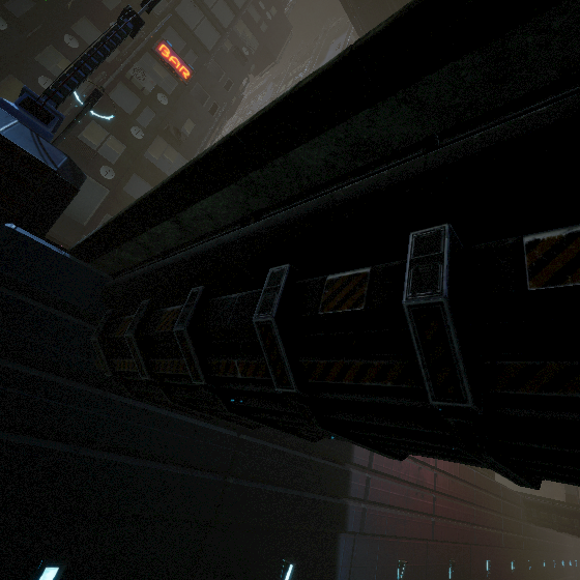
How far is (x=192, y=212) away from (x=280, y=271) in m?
1.89

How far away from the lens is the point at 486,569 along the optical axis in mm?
19157

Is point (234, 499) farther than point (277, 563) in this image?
No

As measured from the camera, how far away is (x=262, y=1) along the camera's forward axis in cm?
2900

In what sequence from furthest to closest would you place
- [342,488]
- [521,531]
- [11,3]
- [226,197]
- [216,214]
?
1. [521,531]
2. [11,3]
3. [342,488]
4. [216,214]
5. [226,197]

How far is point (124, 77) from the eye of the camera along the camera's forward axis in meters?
17.5

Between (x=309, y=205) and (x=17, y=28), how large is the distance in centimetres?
1939

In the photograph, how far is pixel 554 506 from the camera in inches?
997

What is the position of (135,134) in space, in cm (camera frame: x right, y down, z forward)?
(-799, -813, 1740)

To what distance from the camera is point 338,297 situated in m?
2.44

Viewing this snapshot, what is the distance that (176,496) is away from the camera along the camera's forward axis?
6.77 meters

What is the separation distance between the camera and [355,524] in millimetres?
10693

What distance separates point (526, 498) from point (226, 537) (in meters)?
30.6

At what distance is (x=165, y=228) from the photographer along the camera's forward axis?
15.3ft

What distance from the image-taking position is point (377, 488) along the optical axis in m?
11.9

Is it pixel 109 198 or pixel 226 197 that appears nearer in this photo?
pixel 226 197

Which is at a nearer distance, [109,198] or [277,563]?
[277,563]

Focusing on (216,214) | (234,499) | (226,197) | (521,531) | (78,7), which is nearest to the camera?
(226,197)

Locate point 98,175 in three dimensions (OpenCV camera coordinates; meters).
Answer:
(-8.97, -5.44, 15.95)

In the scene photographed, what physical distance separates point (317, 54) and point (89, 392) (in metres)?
46.6

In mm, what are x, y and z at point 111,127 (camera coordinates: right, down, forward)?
(-8793, -8054, 16630)

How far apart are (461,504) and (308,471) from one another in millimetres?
13031

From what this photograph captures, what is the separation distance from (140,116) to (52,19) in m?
5.35
